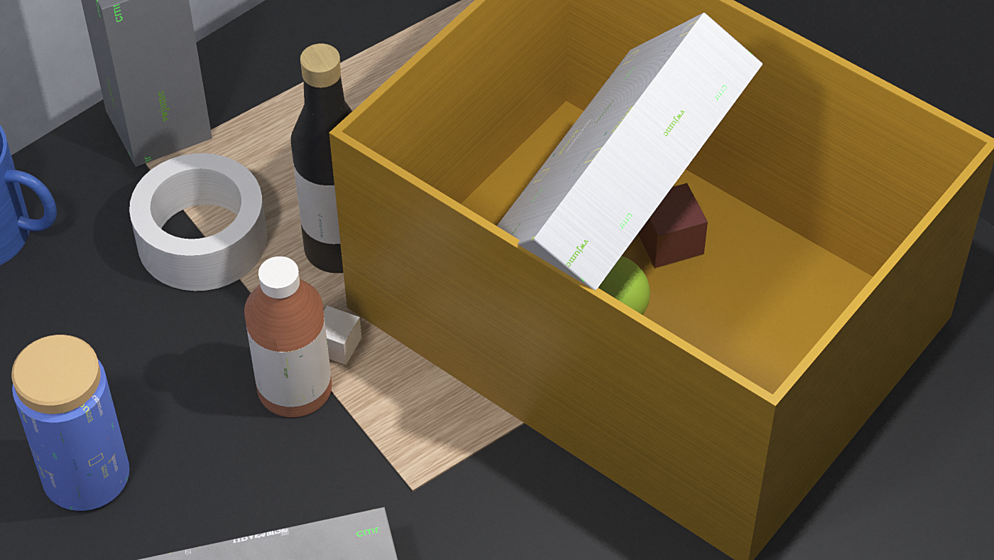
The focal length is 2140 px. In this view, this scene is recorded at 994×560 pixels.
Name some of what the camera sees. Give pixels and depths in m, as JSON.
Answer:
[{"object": "bottle", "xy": [287, 340], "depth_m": 1.632}]

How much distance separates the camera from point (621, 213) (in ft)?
4.998

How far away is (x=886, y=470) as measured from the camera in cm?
168.4

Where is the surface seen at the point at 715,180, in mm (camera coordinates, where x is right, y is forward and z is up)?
(188, 1847, 86)

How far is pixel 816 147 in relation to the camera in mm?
1729

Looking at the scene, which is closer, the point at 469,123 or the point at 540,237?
the point at 540,237

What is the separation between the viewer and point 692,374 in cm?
149.7

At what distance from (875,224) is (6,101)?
87.3 cm

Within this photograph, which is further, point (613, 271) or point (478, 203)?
point (478, 203)

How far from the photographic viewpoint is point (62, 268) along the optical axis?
1.809m

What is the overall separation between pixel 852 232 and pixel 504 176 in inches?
12.01

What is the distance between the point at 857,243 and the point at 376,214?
0.414 meters

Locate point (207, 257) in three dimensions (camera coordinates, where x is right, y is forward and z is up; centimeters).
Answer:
(-23.7, 175.8, 1.8)

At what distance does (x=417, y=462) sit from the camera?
1687 mm

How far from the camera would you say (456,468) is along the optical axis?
66.41 inches

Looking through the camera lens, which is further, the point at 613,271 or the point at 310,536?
the point at 613,271

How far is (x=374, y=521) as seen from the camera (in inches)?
62.63

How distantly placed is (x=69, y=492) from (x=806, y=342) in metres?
0.601
